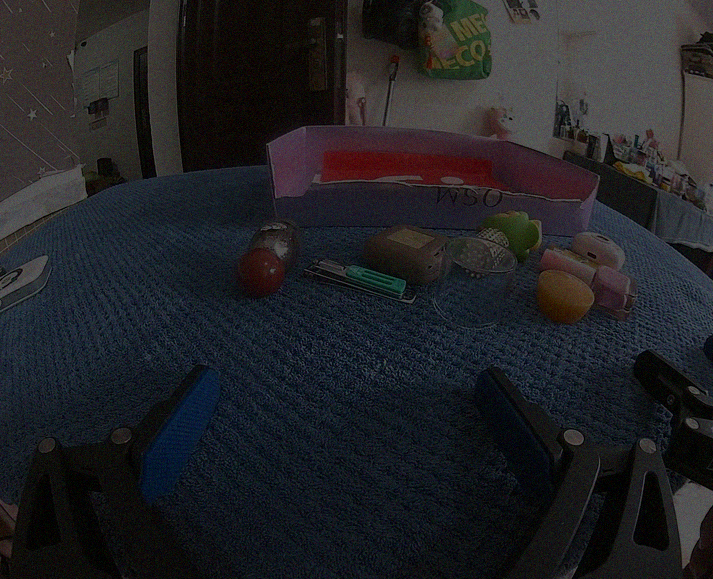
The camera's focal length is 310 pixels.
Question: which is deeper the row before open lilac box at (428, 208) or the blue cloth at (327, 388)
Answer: row before open lilac box

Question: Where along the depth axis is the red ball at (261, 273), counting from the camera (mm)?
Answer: 153

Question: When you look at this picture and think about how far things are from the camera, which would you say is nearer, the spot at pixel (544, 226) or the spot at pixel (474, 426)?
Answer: spot at pixel (474, 426)

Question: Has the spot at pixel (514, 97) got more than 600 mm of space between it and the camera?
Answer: yep

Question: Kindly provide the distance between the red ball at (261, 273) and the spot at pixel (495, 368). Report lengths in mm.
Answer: 117

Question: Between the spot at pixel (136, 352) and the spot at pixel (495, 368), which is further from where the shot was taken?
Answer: spot at pixel (136, 352)

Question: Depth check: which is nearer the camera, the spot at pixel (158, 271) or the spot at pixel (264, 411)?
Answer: spot at pixel (264, 411)

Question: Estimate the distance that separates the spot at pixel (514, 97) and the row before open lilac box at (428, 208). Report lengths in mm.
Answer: 1417

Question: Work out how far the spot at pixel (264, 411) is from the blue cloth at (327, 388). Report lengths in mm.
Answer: 25

